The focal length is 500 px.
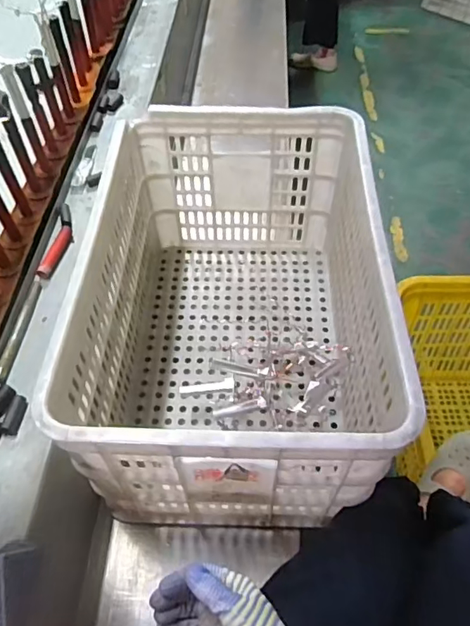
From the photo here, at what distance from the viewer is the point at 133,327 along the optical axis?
779 millimetres

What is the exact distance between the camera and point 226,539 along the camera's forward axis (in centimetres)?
65.4

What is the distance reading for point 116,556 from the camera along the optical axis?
64.0cm

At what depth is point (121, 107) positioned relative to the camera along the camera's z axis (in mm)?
968

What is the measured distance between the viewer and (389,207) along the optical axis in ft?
7.521

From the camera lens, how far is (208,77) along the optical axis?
1.421 meters

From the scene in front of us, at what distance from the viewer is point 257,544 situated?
0.645 m

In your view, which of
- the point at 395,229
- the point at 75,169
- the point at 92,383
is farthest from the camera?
the point at 395,229

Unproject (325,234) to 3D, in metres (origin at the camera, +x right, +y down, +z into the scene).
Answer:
(0.169, -0.148, 0.938)

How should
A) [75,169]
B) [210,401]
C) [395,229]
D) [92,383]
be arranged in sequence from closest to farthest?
[92,383] < [210,401] < [75,169] < [395,229]

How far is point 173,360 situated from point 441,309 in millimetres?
928

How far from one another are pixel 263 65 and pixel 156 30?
38.8cm

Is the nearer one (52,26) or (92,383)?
(92,383)

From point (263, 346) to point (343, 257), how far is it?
253 millimetres

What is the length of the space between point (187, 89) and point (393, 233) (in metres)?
1.172

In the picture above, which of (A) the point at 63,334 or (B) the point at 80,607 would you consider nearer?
(A) the point at 63,334

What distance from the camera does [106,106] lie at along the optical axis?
96.4 cm

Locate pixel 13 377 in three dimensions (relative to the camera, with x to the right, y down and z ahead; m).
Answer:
(-0.264, 0.078, 0.598)

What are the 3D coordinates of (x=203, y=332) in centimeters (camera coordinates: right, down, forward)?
(-5.4, 3.3, 85.0)

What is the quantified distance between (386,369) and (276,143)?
44.2 cm

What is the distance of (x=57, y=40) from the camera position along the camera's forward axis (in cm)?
85.9

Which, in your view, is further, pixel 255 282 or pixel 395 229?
pixel 395 229

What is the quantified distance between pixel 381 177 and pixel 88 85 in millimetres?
1794
